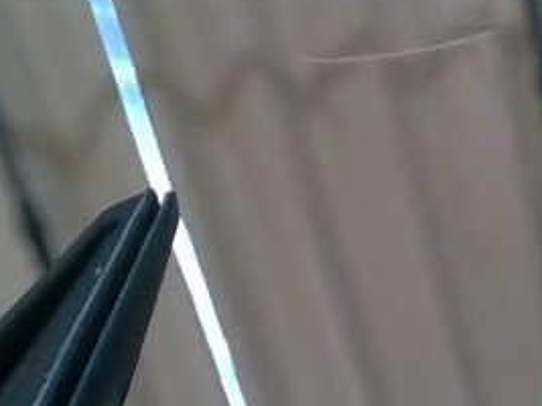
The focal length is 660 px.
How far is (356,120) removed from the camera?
3.603 feet

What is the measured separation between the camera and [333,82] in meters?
1.083

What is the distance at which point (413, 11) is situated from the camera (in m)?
1.092

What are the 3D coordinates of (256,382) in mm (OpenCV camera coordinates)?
(-24, 313, 1154)

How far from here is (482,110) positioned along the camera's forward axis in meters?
1.127

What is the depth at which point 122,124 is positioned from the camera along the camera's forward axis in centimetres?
104.9

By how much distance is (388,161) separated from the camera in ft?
3.648

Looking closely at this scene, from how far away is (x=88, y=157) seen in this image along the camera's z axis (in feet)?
3.545

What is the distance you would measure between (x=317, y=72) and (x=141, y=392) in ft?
2.021

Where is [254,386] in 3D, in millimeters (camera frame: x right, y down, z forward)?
(-28, 320, 1154)

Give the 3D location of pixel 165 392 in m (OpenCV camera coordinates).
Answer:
(-0.180, 0.327, 1.156)

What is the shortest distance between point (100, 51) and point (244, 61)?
21.0cm

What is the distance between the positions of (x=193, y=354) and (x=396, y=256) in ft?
1.264

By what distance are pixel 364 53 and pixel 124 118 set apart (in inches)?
15.33

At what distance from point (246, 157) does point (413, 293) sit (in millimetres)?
381

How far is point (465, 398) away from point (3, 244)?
84.6 cm

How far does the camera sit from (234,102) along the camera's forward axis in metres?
1.072

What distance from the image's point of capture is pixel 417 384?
3.924 feet
